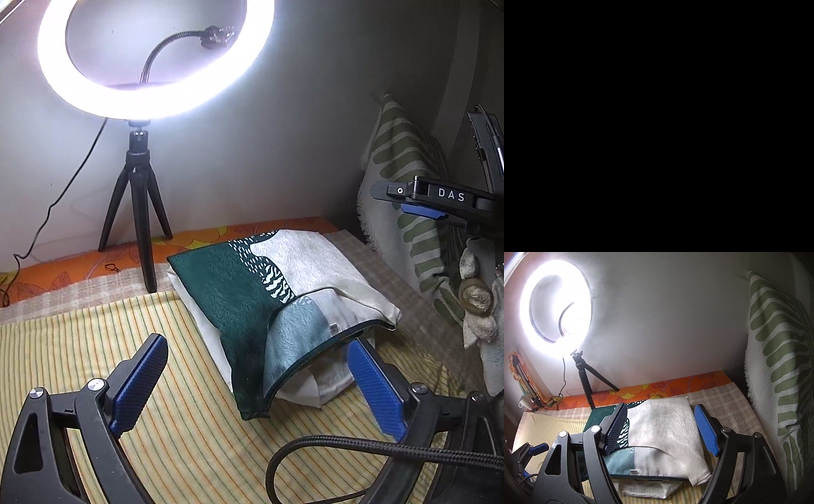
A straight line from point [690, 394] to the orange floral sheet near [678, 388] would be 2 in long.
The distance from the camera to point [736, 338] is 14 in.
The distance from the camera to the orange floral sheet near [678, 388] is 16 in.
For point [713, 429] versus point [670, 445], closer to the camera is point [713, 429].
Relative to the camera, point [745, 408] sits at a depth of 11 in.
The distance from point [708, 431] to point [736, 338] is 16 in.
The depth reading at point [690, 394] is 14 in.
